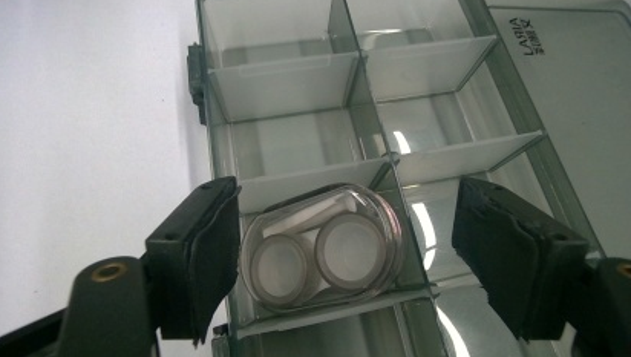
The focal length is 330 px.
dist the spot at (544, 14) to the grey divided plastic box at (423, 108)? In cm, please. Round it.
9 centimeters.
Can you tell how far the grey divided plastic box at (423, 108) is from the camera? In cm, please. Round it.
18 centimeters.
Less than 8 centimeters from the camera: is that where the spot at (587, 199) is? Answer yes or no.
No.
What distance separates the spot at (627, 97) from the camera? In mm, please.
182 millimeters.
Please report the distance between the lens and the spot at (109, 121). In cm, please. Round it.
17 centimeters.
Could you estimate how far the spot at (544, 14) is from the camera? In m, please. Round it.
0.19 meters.
